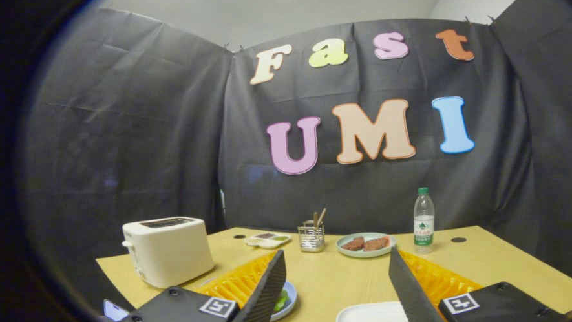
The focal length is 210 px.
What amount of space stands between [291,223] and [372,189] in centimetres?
47.5

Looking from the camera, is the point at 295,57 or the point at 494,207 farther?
the point at 295,57

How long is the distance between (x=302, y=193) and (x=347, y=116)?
0.51m

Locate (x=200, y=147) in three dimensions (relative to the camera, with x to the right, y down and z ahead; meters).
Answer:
(-0.528, -0.095, 1.224)

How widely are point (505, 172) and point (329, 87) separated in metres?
1.04

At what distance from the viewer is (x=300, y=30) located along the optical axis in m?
1.27

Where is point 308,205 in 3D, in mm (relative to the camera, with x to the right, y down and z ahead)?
(110, 263, 1061)

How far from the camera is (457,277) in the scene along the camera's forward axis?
67mm

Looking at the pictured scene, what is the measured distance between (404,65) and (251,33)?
136.2cm

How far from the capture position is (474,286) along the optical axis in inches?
2.13

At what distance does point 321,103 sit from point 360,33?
60.7cm

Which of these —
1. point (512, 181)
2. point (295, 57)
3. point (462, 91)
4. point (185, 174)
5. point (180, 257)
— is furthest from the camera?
point (295, 57)

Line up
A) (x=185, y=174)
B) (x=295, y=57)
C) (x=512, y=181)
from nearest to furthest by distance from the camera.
(x=512, y=181)
(x=185, y=174)
(x=295, y=57)

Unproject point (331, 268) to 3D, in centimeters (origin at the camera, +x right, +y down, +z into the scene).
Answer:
(11.2, 34.5, 51.6)

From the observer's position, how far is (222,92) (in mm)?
1442

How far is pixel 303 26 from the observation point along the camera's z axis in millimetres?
1276

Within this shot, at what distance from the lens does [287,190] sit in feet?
3.70

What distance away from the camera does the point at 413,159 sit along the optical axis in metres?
0.83

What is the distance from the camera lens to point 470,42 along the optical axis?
2.242 ft

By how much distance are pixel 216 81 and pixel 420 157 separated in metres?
1.43

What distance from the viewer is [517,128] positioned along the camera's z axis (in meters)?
0.52

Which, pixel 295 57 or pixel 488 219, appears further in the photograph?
pixel 295 57

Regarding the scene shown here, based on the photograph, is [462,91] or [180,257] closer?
[180,257]
